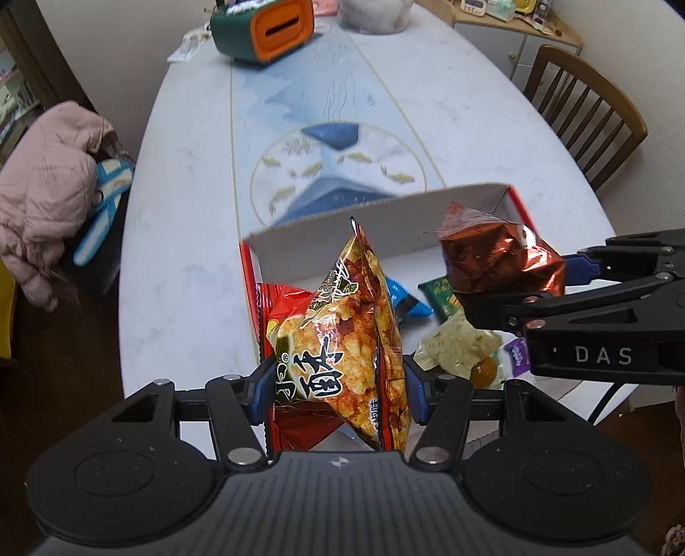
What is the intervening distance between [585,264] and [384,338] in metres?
0.141

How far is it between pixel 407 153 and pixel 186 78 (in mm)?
555

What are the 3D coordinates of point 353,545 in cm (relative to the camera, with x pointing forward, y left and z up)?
(3.8, -0.2, -4.1)

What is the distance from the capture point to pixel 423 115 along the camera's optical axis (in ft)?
1.590

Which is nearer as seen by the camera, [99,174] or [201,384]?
[201,384]

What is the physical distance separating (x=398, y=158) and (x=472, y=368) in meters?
0.319

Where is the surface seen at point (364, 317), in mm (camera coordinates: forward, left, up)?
(128, -10, -13)

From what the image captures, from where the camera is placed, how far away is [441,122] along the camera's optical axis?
0.478 metres

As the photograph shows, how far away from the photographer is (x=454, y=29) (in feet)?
2.187

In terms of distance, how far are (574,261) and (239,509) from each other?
8.29 inches

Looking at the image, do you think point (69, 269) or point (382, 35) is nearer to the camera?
point (382, 35)

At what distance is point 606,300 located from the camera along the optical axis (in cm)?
8.0

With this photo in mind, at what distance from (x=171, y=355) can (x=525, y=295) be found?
36.7 centimetres

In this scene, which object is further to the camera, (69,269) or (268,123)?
(69,269)

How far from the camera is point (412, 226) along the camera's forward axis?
13.03 inches

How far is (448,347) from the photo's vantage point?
26.4 centimetres

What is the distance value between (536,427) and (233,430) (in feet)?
0.242

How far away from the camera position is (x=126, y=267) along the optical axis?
389 mm

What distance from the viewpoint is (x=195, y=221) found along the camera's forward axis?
413mm

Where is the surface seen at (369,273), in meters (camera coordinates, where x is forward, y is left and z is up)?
(0.135, -0.013, 0.005)

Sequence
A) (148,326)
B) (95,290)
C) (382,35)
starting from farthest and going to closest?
(95,290)
(382,35)
(148,326)

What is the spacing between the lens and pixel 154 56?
2.578ft

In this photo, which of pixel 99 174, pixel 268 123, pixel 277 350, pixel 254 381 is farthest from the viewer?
pixel 99 174
